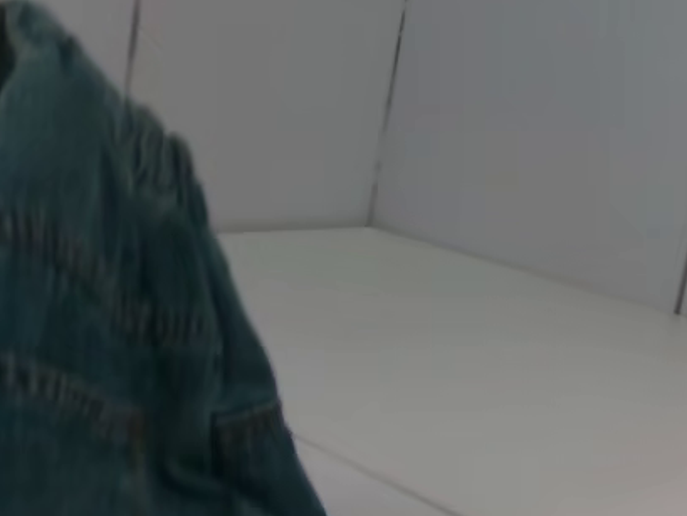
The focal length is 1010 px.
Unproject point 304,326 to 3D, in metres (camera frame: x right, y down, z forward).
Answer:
(-0.028, 0.050, 0.742)

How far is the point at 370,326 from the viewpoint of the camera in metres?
0.773

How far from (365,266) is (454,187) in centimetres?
17.3

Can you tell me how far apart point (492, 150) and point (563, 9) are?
0.528 feet

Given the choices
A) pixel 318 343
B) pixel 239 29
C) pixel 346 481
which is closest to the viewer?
pixel 346 481

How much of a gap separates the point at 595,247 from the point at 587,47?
199mm

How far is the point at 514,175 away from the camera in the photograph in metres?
1.086

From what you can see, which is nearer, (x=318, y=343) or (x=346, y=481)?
(x=346, y=481)

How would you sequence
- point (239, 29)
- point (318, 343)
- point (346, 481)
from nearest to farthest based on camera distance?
1. point (346, 481)
2. point (318, 343)
3. point (239, 29)

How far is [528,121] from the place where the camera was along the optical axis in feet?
3.507

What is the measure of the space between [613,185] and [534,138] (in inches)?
3.79

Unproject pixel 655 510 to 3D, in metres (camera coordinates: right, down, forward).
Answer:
(0.149, 0.121, 0.509)

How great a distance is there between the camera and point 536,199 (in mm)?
1075

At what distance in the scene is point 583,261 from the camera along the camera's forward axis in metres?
1.049

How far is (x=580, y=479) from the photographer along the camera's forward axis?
0.534m

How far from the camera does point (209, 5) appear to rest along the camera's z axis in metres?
0.909

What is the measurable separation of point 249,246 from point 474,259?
264 mm

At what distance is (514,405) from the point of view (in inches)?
25.17

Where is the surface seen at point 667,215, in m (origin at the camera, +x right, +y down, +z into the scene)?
(0.307, -0.041, 0.993)

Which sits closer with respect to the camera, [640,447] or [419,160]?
[640,447]

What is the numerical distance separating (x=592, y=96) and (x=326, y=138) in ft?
0.892

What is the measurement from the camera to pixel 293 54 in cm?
100.5
